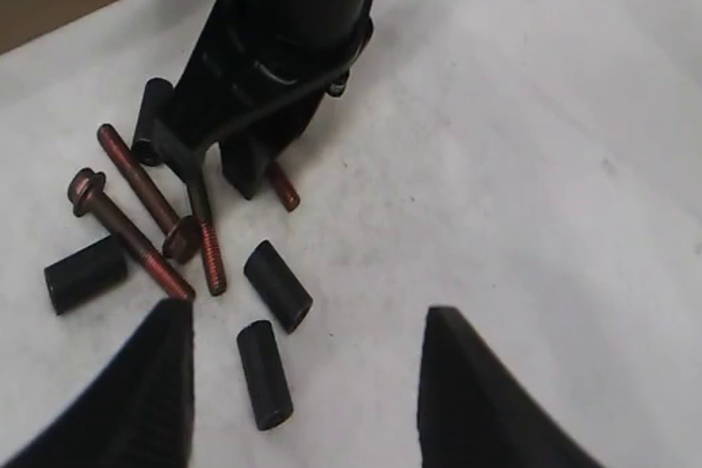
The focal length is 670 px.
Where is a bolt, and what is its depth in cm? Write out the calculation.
Pixel: (87, 196)
Opposite edges: (75, 176), (160, 285)
Apparent span = √((160 − 75)² + (285 − 176)²) = 138 px
True span ≈ 5.9 cm
Depth = focal length × true span ÷ apparent span = 670 × 5.9 ÷ 138 = 28.6 cm
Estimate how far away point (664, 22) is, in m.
0.451
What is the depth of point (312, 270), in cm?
30.5
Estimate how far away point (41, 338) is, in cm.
26.7
